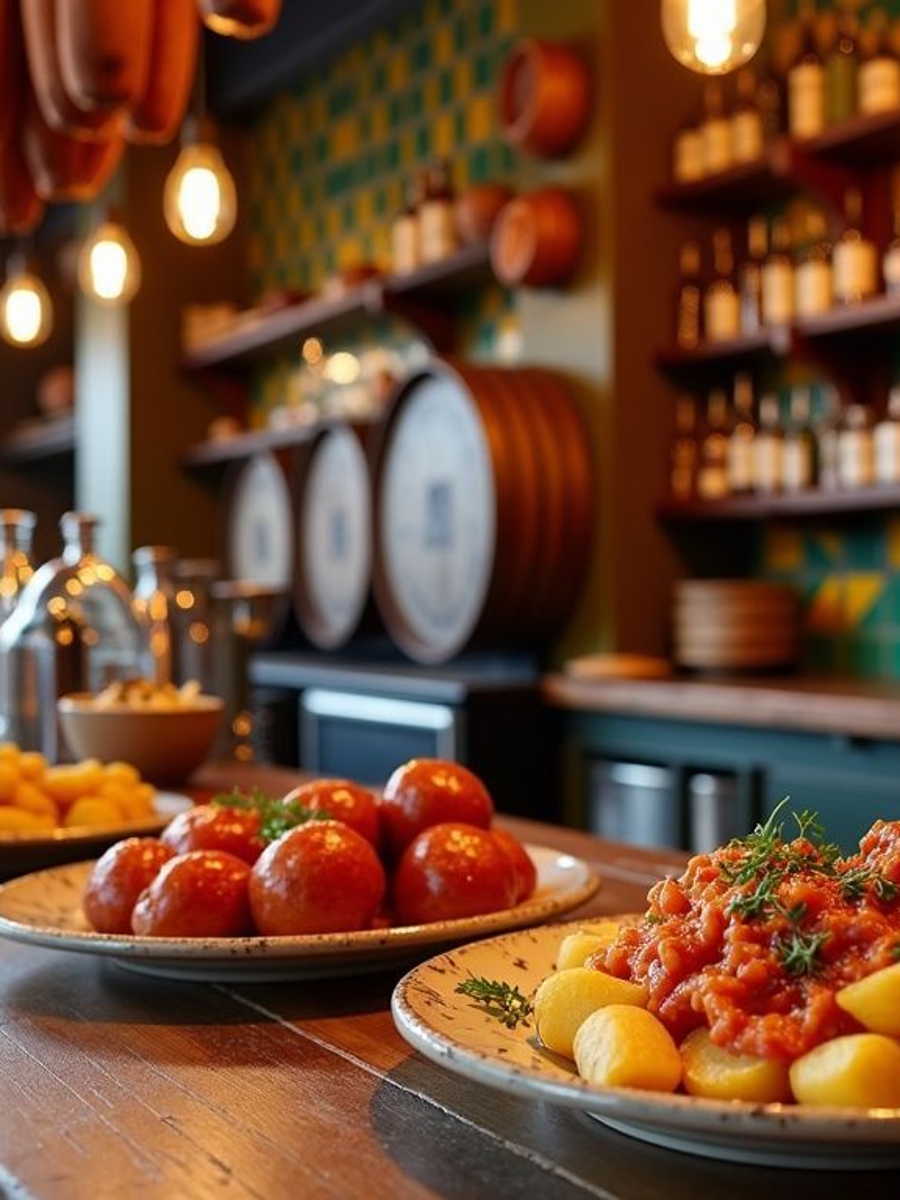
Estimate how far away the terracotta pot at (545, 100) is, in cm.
383.2
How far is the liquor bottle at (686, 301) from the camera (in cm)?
388.7
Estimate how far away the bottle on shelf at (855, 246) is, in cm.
334.6
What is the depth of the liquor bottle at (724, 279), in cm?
375.2
